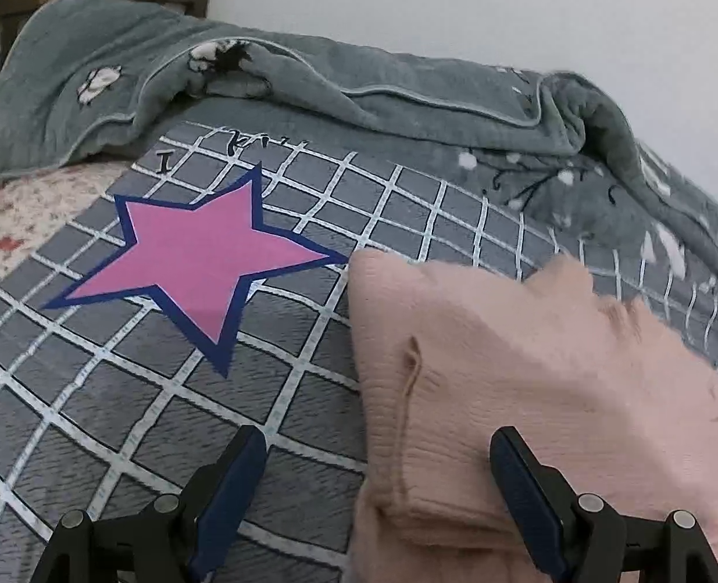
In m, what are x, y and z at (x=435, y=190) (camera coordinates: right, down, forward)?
(0.067, -0.091, 0.305)

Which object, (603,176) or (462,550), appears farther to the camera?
(603,176)

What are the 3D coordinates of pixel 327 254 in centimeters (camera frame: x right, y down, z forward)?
(-2.1, -2.4, 22.9)

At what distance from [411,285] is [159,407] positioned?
119 mm

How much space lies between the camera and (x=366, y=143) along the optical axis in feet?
1.084

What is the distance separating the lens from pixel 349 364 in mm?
160

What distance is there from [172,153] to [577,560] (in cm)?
35.2

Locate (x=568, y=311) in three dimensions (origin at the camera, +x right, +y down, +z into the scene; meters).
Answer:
(0.151, 0.011, 0.227)

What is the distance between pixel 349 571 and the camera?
0.274 ft

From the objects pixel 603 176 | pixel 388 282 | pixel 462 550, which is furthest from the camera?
pixel 603 176

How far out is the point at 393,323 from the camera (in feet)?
0.470

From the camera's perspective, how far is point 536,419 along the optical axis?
11.4cm

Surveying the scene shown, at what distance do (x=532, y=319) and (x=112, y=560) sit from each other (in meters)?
0.232

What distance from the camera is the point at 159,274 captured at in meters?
0.180

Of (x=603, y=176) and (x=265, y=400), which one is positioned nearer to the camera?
(x=265, y=400)

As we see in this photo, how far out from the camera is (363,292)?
15.8cm

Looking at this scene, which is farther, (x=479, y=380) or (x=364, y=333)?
(x=364, y=333)

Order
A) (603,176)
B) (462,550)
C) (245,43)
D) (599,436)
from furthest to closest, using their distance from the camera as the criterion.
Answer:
(603,176)
(245,43)
(599,436)
(462,550)

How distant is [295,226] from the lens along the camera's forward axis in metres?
0.242

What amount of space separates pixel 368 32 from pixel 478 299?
0.746 m

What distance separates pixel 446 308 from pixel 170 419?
0.403ft

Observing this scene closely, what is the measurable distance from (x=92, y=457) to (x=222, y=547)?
6.8 cm

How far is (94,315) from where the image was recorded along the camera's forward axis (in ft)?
0.476
